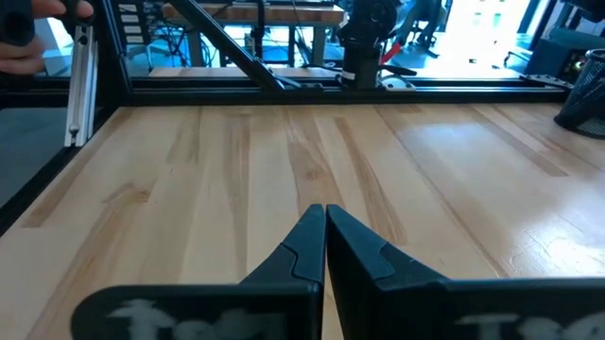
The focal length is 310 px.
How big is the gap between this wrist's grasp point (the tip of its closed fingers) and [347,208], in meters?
0.171

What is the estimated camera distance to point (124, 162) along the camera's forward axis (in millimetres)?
318

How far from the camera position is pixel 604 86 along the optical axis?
0.395 meters

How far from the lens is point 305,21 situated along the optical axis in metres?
1.343

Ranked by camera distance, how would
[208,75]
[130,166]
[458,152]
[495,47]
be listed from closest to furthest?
[130,166]
[458,152]
[208,75]
[495,47]

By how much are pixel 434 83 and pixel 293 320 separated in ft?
1.855

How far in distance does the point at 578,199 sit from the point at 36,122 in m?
0.617

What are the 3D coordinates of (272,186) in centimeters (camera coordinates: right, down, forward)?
(-2.7, 1.9, 29.6)

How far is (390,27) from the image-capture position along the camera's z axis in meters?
0.414

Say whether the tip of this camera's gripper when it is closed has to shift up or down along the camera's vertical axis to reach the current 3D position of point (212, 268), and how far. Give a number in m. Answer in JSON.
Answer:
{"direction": "down", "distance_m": 0.053}

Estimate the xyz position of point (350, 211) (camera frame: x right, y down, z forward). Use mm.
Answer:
(44, 39, 273)

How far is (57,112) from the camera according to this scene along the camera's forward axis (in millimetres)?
407

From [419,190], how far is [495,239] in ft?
0.252

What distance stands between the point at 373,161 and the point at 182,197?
0.662 ft

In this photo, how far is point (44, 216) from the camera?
0.818 ft

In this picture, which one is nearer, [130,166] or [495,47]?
[130,166]

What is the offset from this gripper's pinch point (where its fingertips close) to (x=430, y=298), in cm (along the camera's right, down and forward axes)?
(0.7, -0.1, -6.8)

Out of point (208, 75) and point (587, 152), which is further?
point (208, 75)

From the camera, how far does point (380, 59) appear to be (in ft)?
1.512

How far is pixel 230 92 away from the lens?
446 mm

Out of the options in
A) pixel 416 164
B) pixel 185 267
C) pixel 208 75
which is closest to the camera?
pixel 185 267

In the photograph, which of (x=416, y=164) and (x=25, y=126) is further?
(x=25, y=126)

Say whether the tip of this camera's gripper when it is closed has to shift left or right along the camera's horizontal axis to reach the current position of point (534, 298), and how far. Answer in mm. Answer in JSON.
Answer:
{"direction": "right", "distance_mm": 16}

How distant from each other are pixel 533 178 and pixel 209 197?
33.7cm

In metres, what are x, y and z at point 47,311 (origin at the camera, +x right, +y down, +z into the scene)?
(-0.153, 0.088, 0.185)

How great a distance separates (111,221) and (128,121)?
0.192 meters

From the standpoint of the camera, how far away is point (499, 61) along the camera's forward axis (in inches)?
137.82
